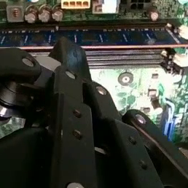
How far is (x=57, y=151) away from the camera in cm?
7.3

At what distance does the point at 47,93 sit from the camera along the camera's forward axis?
10.6 cm

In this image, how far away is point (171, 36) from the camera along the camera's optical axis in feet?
0.61

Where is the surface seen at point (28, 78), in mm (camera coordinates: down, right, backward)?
(-6, -24, -103)

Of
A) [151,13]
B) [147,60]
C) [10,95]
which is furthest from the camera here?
[147,60]

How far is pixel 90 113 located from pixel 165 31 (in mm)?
115

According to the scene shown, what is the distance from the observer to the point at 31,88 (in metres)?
0.10

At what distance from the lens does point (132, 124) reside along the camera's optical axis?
11.9 cm

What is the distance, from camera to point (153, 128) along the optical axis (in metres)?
0.12

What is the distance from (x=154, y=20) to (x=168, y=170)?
113 mm

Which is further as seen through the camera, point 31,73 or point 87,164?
point 31,73

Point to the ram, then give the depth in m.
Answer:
[115,36], 0.183 m

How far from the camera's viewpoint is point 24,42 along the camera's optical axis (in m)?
0.17

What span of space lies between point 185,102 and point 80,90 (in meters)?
0.16

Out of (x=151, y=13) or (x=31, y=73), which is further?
(x=151, y=13)

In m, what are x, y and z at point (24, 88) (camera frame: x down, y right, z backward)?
(-0.002, -0.025, -0.103)

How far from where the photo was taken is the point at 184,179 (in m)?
0.10

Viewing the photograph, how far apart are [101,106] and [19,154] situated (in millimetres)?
45
